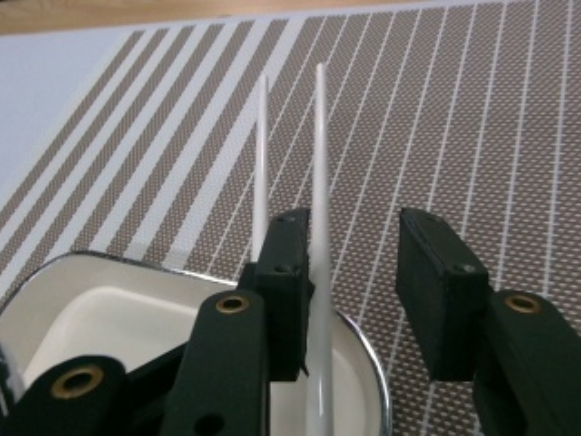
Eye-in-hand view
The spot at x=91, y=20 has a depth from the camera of 0.374 m.
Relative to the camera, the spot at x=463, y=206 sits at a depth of 0.131 m.
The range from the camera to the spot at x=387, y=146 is 0.155 m.
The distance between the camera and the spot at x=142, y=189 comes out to 0.195 m.
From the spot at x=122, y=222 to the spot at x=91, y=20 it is 0.279 m.
